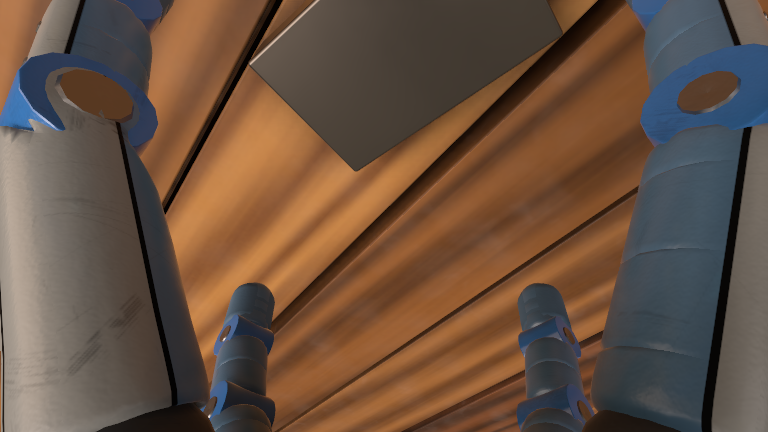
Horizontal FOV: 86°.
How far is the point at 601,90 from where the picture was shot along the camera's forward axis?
0.848ft

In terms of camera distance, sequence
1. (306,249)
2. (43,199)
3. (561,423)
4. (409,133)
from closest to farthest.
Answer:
(43,199) < (561,423) < (409,133) < (306,249)

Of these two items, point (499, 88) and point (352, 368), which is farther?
point (352, 368)

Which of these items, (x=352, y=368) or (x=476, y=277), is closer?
(x=476, y=277)

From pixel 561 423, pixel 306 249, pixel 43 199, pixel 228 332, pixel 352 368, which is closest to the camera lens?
pixel 43 199

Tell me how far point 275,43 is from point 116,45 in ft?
0.52

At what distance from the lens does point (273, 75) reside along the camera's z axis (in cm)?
22.6

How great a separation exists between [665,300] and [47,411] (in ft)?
0.21

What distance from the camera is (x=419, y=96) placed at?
232mm

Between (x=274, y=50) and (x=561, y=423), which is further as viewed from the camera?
(x=274, y=50)

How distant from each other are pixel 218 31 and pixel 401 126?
0.12 m

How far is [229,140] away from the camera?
0.29 meters

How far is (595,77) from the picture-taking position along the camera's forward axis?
0.25 m

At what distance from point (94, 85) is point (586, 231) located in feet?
1.16

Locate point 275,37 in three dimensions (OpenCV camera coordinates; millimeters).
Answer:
(-56, -92, 214)

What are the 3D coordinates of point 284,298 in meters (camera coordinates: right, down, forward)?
(-0.099, 0.082, 0.411)

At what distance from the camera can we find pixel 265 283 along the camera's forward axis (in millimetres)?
396

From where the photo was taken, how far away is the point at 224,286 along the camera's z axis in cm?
40.1

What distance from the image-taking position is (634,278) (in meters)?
0.05

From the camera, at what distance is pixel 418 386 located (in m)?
0.52

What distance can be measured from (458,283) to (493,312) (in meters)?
0.07

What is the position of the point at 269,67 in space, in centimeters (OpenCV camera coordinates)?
(-6.2, -8.0, 22.3)

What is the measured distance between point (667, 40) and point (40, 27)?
0.343ft
